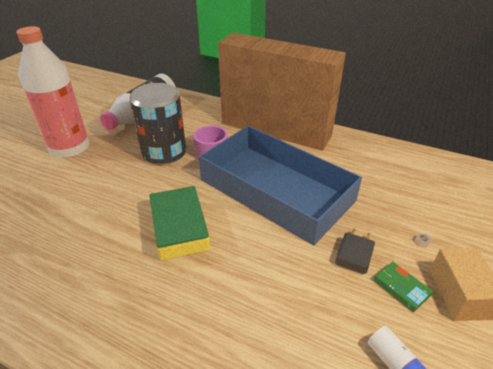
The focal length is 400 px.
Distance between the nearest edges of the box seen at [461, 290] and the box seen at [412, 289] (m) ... 0.012 meters
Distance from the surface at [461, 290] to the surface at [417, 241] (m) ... 0.102 meters
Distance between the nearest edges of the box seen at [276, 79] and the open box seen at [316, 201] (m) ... 0.047 meters
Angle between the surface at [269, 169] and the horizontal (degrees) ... 0°
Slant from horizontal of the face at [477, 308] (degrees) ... 90°
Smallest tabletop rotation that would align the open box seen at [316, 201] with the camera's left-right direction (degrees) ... 40°
